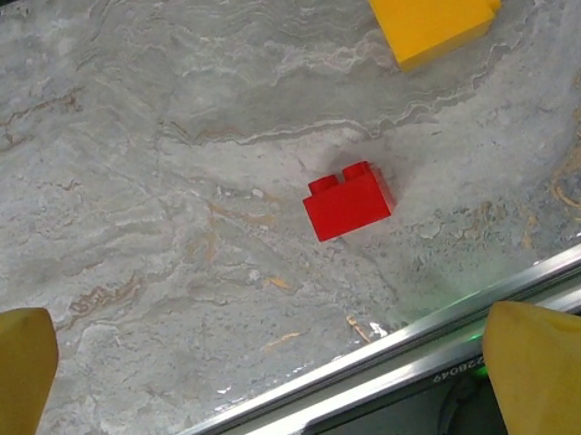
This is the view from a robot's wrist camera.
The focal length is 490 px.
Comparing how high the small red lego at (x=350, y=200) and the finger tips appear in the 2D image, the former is higher.
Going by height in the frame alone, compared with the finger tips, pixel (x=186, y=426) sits lower.
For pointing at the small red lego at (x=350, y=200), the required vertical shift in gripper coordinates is down.
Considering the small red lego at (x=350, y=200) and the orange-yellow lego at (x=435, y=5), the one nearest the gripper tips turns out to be the small red lego.
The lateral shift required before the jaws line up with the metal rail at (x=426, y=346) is 7cm right.
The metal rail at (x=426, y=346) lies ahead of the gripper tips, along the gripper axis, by 9cm.
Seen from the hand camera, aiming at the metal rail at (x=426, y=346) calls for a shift down.
